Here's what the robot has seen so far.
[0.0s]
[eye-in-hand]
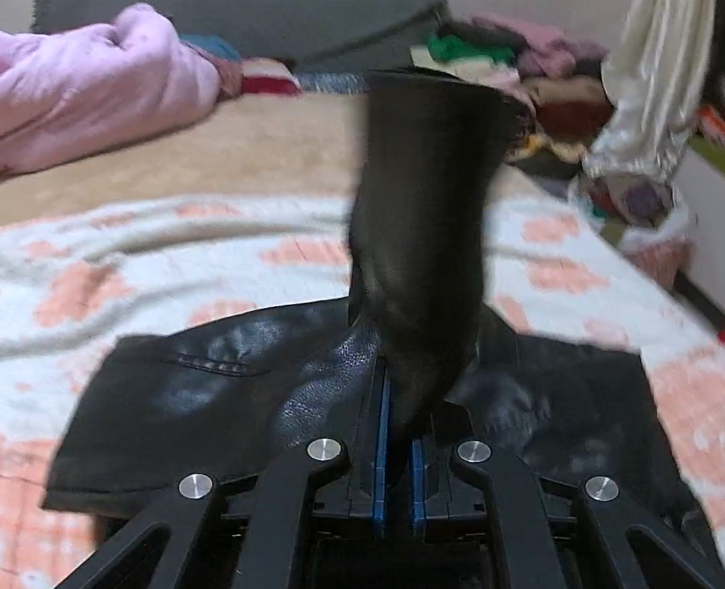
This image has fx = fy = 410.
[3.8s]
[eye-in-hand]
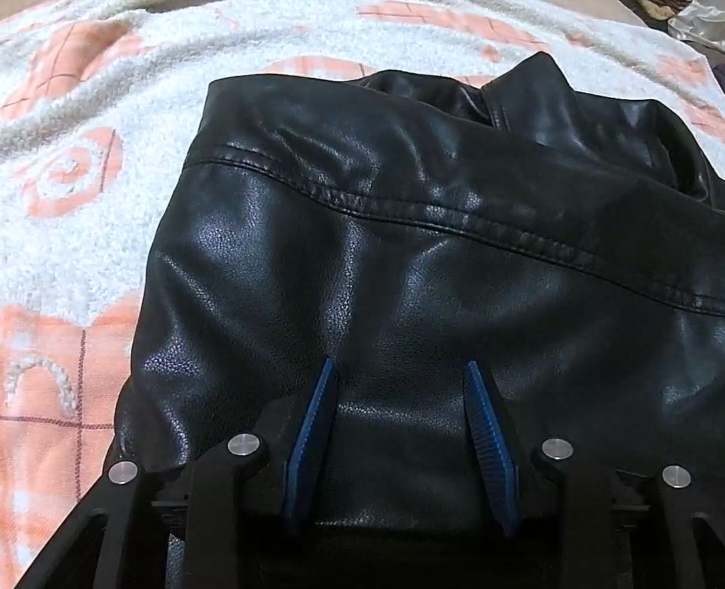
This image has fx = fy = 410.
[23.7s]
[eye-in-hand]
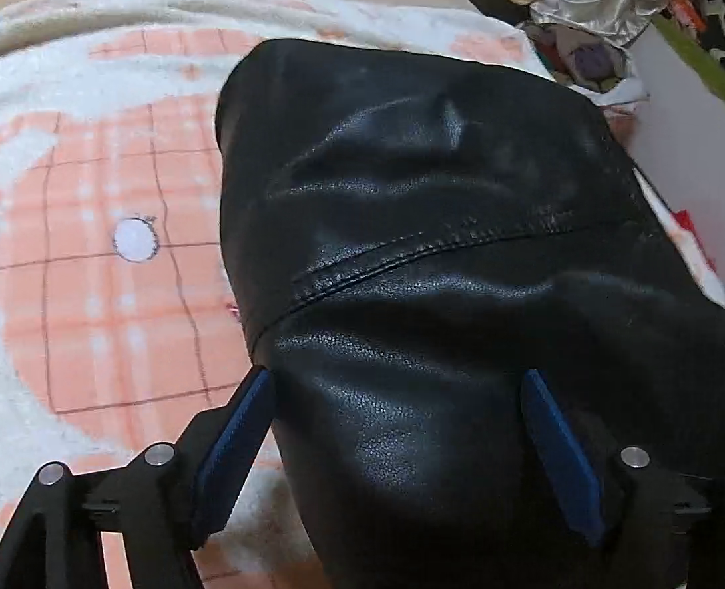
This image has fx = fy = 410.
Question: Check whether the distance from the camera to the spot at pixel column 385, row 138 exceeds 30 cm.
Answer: no

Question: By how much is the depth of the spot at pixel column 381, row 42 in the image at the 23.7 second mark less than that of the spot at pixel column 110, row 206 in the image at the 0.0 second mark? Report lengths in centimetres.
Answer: 13.4 cm

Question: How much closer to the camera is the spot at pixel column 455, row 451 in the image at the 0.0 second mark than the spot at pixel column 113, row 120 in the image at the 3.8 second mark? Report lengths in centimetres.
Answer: 10.1 cm

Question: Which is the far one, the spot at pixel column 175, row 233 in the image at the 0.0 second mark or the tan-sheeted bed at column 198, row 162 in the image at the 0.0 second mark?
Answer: the tan-sheeted bed at column 198, row 162 in the image at the 0.0 second mark

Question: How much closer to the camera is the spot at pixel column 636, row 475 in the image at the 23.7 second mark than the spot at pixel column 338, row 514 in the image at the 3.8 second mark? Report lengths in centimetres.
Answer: 2.9 cm

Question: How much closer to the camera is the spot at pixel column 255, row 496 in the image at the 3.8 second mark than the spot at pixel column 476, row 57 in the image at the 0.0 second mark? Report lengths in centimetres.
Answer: 135.8 cm

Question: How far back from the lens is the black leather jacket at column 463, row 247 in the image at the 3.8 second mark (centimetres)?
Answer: 12.9 cm

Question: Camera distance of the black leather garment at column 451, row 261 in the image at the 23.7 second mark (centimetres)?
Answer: 11.6 cm

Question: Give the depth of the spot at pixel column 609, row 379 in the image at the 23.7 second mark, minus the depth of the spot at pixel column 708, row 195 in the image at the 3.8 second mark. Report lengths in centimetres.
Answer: -7.0 cm

